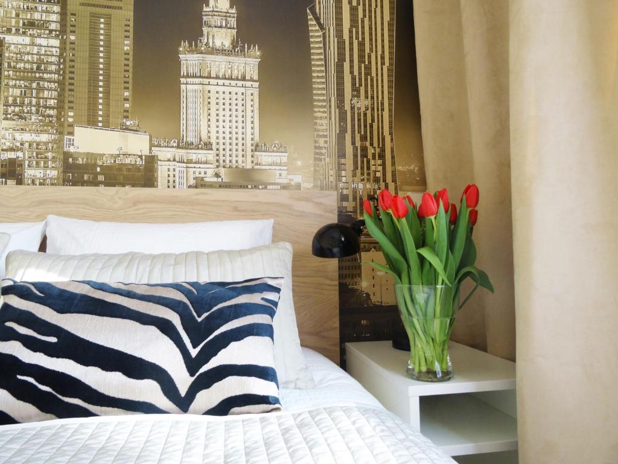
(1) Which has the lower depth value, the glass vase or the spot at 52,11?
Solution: The glass vase is closer.
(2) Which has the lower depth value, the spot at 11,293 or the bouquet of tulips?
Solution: The spot at 11,293 is closer.
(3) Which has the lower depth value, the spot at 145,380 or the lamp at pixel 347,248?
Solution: The spot at 145,380 is closer.
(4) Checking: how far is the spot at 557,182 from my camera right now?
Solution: Roughly 4.4ft.
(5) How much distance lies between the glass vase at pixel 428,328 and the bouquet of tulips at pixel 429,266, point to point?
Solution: Close to 0.5ft.
